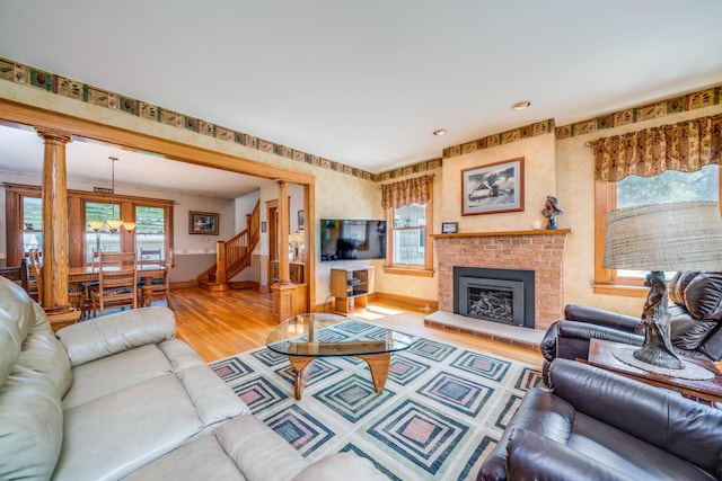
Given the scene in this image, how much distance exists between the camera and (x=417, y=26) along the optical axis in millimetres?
1783

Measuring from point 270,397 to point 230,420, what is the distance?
1.05m

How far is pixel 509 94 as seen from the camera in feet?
8.52

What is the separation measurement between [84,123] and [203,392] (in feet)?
8.63

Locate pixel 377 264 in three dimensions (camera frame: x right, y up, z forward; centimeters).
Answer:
(33, -48, 541)

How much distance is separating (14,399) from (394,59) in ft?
8.65

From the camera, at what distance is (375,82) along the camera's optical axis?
7.82ft

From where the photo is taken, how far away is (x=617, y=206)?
3025 millimetres

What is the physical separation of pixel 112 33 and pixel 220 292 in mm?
5379

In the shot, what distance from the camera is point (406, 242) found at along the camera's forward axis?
5.10 meters

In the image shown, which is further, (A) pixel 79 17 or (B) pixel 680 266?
(A) pixel 79 17

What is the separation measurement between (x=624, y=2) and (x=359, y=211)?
389cm

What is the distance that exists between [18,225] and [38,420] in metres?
6.88

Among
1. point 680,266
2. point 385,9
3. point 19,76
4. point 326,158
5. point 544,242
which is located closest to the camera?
point 680,266

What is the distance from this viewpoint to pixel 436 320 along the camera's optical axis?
3.63 metres

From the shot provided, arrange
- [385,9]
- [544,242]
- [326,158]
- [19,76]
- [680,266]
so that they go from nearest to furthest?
[680,266] < [385,9] < [19,76] < [544,242] < [326,158]

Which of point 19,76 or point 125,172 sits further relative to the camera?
point 125,172

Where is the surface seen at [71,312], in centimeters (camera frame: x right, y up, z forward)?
(-255, -64, 236)

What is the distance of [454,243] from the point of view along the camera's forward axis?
395cm

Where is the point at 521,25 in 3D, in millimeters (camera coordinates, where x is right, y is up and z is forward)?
(1065, 1427, 1772)

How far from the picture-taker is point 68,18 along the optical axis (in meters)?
1.70

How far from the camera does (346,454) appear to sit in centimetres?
80

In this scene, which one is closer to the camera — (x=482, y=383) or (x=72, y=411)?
(x=72, y=411)
